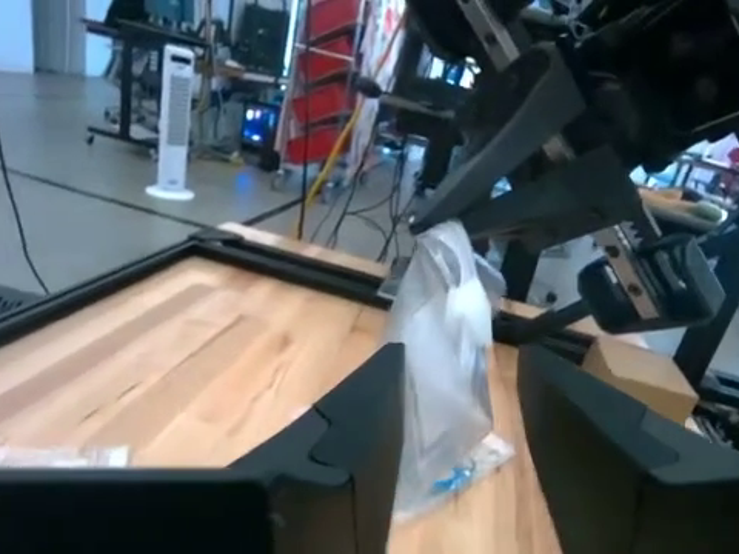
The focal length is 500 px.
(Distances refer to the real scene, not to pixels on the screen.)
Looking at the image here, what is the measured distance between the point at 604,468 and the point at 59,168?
417.6 centimetres

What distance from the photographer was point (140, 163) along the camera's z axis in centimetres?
410.3

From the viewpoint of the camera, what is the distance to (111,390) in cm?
45.7

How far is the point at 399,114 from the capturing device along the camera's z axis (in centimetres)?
105.5

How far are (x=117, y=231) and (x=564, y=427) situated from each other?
300.9 cm

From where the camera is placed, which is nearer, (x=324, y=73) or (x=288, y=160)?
(x=324, y=73)

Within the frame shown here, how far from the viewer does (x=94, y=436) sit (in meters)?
0.40

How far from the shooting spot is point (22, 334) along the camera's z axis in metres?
0.51

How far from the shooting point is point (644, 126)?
181 millimetres

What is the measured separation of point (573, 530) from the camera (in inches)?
2.94

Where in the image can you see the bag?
(445, 362)

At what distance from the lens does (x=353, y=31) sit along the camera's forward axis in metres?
3.58

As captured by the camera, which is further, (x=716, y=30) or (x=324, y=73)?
(x=324, y=73)

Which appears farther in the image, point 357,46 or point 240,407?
point 357,46

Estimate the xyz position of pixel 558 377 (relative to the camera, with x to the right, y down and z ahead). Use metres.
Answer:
(0.033, 0.017, 0.083)

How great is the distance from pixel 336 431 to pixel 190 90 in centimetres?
366.1

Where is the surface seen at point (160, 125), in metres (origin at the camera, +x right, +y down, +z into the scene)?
(-1.339, -0.981, 3.372)

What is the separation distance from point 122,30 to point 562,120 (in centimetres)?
446.2
